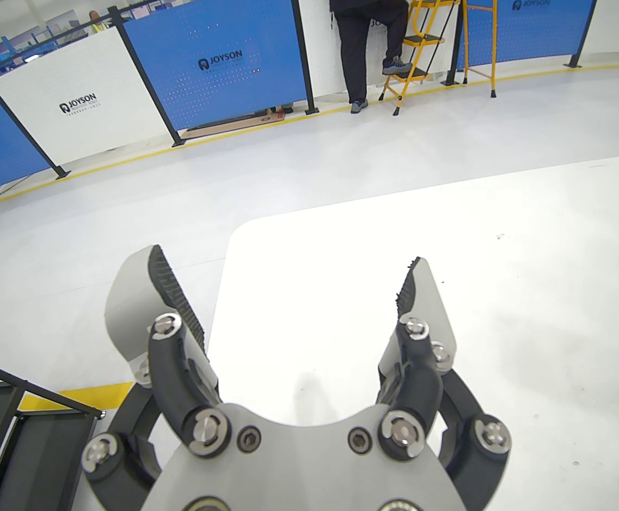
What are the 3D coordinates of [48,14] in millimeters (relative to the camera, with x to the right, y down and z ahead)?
(-3002, -2774, 2548)

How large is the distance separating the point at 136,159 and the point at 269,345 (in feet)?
9.775

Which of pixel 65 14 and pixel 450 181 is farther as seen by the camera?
pixel 65 14

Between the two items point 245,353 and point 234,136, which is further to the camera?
point 234,136

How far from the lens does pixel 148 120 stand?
2.395 metres

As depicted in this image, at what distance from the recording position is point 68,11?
256.4cm

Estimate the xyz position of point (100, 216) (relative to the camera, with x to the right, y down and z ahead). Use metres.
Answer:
(-1.584, -0.301, 1.886)

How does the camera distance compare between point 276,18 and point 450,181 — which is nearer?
point 450,181

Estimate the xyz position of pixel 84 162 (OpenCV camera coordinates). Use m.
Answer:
(-2.449, -1.020, 2.676)

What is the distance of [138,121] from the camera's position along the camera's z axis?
2.384 meters

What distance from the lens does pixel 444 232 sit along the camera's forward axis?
1.191ft

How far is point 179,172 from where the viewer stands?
215.0cm

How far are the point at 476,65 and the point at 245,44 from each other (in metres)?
2.189

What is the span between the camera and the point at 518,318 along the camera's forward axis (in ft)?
0.880

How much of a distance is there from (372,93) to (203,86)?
1.640 meters

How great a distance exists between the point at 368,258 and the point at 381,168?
1528 mm

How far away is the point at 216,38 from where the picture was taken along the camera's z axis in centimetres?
206.8

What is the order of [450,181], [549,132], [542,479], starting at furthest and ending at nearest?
[549,132]
[450,181]
[542,479]

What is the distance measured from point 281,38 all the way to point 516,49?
2258 millimetres

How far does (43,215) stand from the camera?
207.4 centimetres

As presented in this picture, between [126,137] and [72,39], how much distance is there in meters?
0.838

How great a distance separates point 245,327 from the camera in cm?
31.4

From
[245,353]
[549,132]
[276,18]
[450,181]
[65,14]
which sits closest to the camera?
[245,353]
